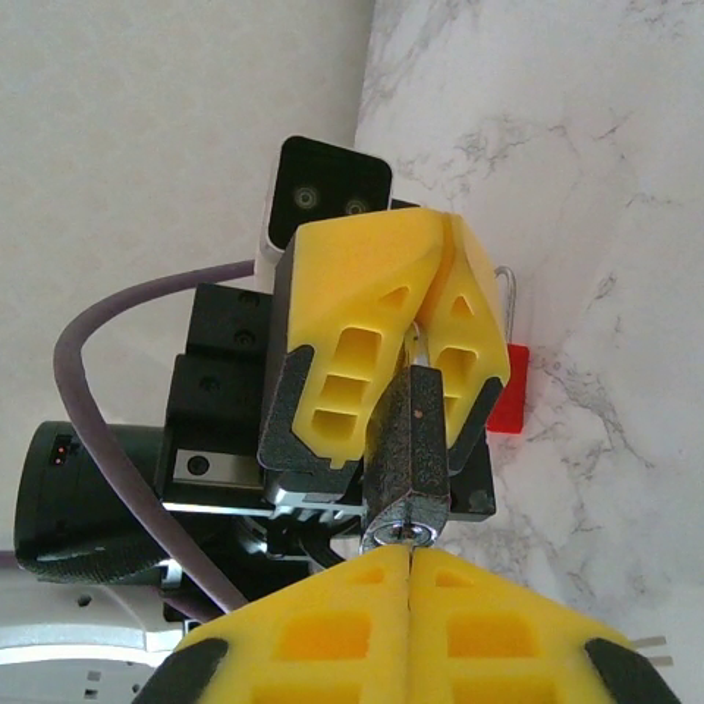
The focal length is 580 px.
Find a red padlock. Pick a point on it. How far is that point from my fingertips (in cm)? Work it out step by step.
Where the fingertips would meet: at (408, 579), depth ≈ 9.3 cm
Red padlock: at (508, 417), depth ≈ 29.0 cm
Forward = object depth − fingertip depth = 29.0 − 9.3 = 19.7 cm
Right of the fingertips ≈ 5.2 cm
Down from the fingertips ≈ -0.6 cm
Total distance = √(forward² + right² + down²) = √(19.7² + 5.2² + (-0.6)²) = 20.4 cm
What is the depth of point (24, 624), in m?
0.237
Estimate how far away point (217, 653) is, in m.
0.061
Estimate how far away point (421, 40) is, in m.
0.494
